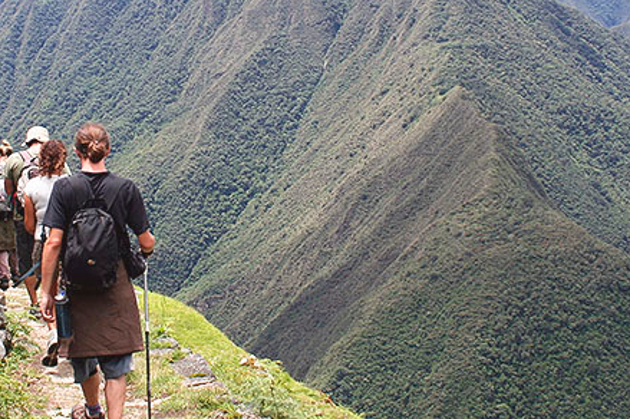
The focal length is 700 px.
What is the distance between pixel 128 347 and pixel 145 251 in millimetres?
882

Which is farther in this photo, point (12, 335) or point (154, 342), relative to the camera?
point (154, 342)

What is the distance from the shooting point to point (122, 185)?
6121 millimetres

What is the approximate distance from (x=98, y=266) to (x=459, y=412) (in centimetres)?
7656

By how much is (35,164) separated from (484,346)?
255 feet

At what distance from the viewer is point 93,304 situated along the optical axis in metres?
6.19

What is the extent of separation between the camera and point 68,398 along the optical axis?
8454 mm

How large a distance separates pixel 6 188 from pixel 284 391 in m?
5.29

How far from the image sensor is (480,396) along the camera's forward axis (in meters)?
78.5

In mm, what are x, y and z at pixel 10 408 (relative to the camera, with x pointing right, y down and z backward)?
(-3179, 2074, -7196)

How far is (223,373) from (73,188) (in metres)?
5.04

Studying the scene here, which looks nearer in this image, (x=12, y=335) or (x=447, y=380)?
(x=12, y=335)

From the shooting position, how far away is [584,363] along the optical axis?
8137 cm

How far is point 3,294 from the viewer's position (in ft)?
37.5

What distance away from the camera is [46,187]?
27.9 feet

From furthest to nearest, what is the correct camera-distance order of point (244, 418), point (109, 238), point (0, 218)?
point (0, 218) > point (244, 418) > point (109, 238)

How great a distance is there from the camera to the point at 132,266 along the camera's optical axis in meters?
6.32

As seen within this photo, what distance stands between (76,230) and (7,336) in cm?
435

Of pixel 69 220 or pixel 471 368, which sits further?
pixel 471 368

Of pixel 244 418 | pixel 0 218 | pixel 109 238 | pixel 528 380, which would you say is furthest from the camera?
pixel 528 380

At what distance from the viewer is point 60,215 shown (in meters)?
5.97

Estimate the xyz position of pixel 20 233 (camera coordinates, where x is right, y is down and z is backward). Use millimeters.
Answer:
(-4540, 369, -10486)

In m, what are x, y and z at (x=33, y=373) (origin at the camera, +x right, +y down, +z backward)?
(-3.66, 2.14, -8.95)
